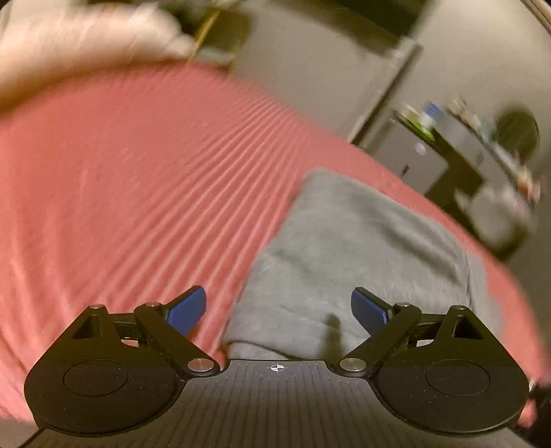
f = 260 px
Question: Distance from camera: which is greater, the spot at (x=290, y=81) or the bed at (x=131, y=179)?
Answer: The spot at (x=290, y=81).

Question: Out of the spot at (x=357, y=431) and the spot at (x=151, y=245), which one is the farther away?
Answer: The spot at (x=151, y=245).

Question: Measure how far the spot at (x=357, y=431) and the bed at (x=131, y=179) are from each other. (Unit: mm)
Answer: 261 mm.

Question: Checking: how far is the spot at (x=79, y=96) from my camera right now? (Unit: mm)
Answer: 274 mm.

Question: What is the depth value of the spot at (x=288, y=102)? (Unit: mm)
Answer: 1837 mm.

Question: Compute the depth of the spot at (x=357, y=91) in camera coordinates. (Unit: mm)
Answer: 1615 mm.

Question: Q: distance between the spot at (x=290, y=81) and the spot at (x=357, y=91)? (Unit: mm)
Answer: 508 mm.

